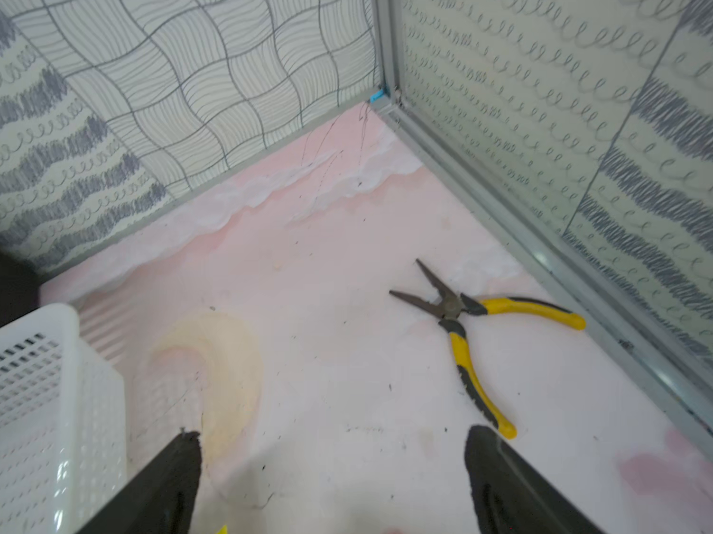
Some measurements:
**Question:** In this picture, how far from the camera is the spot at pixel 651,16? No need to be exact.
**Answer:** 21 cm

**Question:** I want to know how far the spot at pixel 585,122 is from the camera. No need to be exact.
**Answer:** 28 cm

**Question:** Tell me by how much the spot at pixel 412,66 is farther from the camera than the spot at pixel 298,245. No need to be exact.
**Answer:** 9 cm

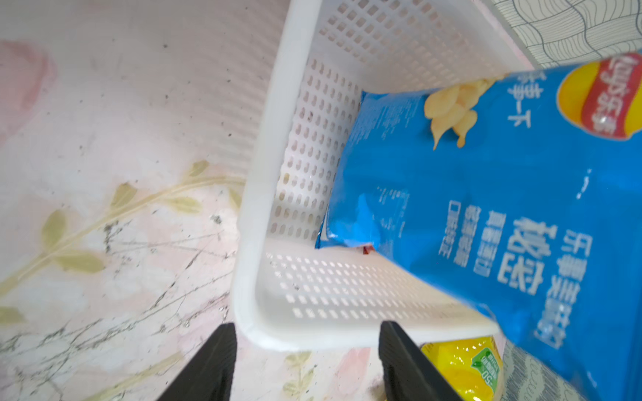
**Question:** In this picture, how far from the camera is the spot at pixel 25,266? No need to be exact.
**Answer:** 16 cm

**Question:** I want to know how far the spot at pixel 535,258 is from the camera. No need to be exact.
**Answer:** 13 cm

